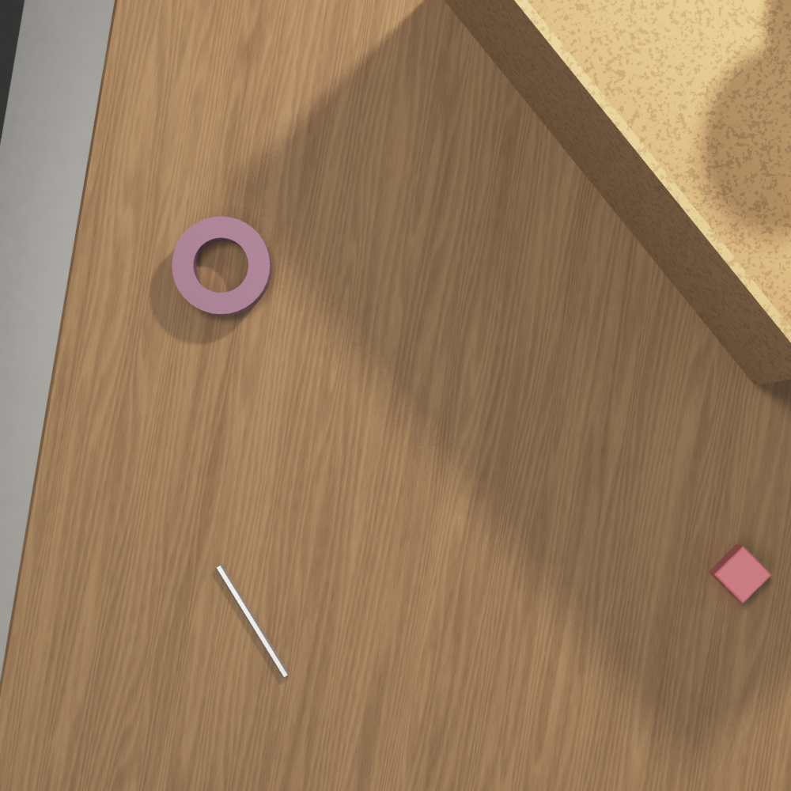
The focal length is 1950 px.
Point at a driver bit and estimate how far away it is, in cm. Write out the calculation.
Position in the image: (252, 621)
Opposite edges: (218, 566), (286, 675)
Size in the image = sqrt((286 - 218)^2 + (675 - 566)^2) = 128 px
Physical size: about 7.5 cm
Depth = focal length * physical size / size in the image = 1950 * 7.5 / 128 = 114.3 cm
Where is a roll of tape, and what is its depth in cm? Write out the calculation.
Position in the image: (210, 236)
Opposite edges: (186, 230), (257, 302)
Size in the image = sqrt((257 - 186)^2 + (302 - 230)^2) = 101 px
Physical size: about 5.8 cm
Depth = focal length * physical size / size in the image = 1950 * 5.8 / 101 = 112.0 cm
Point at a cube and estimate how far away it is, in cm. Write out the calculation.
Position in the image: (739, 573)
Opposite edges: (723, 557), (756, 590)
Size in the image = sqrt((756 - 723)^2 + (590 - 557)^2) = 47 px
Physical size: about 2.6 cm
Depth = focal length * physical size / size in the image = 1950 * 2.6 / 47 = 107.9 cm
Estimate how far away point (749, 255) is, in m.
1.146
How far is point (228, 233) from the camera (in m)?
1.131
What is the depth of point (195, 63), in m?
1.152
